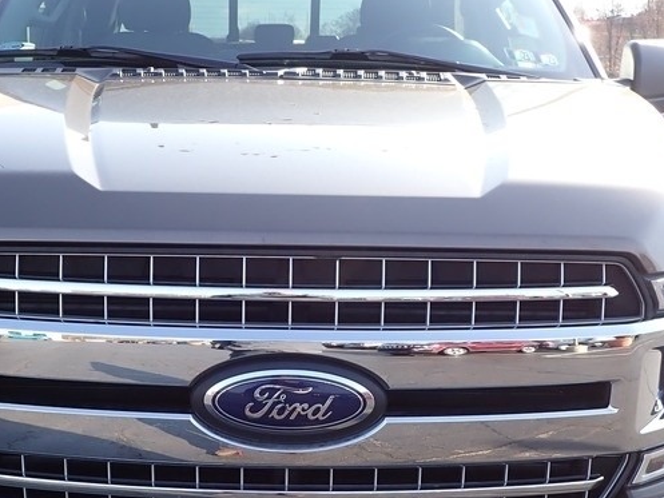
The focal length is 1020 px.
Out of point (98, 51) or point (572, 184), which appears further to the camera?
point (98, 51)

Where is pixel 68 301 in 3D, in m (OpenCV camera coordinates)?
(-0.41, 0.08, 1.55)

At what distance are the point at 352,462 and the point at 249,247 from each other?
14.6 inches

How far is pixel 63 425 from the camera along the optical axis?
1560 millimetres

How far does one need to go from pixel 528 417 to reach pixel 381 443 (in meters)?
0.24

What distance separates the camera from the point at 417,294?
5.11 ft

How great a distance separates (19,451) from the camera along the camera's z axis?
5.18ft

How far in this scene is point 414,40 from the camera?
2.92 m

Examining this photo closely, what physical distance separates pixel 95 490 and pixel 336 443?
40 centimetres

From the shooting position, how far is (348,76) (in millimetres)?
2510

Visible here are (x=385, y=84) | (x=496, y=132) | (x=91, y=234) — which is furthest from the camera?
(x=385, y=84)

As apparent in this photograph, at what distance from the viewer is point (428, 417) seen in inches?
62.6

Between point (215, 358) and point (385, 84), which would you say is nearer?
point (215, 358)

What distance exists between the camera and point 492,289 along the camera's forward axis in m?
1.58

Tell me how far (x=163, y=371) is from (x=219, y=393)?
9 centimetres

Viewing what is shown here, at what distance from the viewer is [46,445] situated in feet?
5.15

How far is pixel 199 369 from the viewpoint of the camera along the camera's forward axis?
1530mm

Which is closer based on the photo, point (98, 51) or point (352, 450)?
point (352, 450)

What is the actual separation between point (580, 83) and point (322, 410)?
1498mm

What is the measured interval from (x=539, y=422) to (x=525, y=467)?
102 mm

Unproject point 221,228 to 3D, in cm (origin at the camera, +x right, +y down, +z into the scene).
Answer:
(-17, -3, 154)

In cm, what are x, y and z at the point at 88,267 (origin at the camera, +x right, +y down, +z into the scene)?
(-37, 3, 155)

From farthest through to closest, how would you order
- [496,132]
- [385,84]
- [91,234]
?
[385,84]
[496,132]
[91,234]
